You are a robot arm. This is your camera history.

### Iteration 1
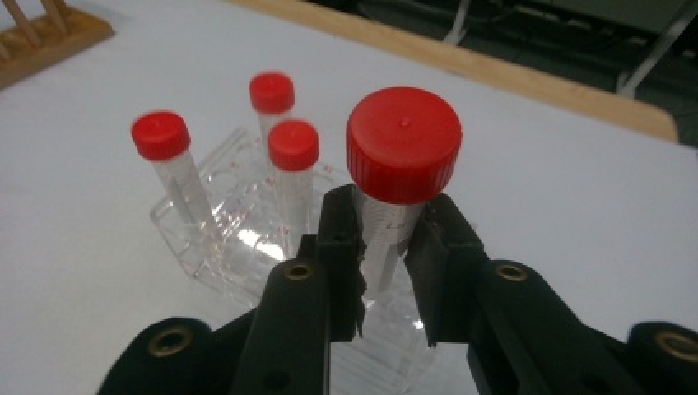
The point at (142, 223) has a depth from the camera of 26.1 centimetres.

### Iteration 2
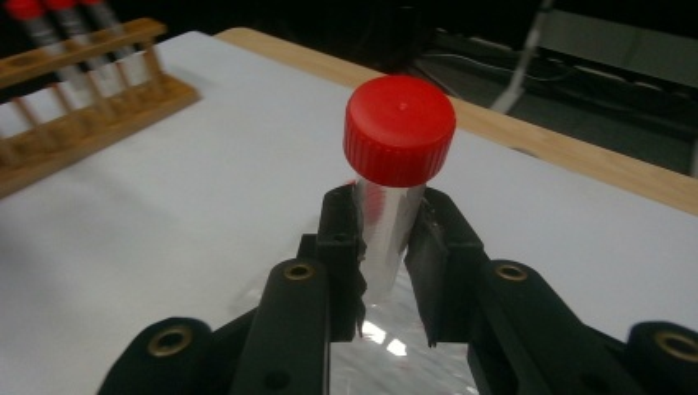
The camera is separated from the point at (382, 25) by 150.0 centimetres.
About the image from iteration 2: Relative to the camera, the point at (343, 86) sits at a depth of 48.2 centimetres.
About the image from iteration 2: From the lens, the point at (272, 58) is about 57.3 centimetres away.
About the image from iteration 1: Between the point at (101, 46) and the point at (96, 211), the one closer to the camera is the point at (96, 211).
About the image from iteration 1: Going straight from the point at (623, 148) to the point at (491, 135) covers 12.7 centimetres.
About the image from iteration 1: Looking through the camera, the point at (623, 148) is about 34.1 centimetres away.
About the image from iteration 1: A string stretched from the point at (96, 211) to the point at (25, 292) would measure 6.6 centimetres.
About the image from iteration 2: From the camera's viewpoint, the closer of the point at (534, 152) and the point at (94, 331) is the point at (94, 331).
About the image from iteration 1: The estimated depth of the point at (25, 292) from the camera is 22.4 centimetres.
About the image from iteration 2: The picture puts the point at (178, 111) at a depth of 42.9 centimetres.
